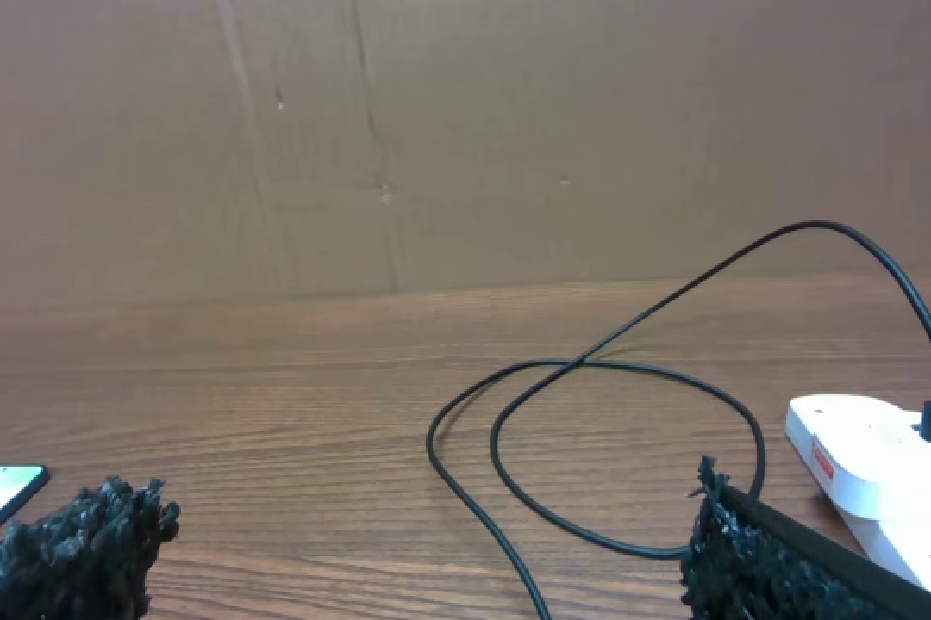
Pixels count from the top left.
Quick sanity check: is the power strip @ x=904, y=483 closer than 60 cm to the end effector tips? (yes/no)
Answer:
yes
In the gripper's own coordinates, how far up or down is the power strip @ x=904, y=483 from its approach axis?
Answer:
down by 10.9 cm
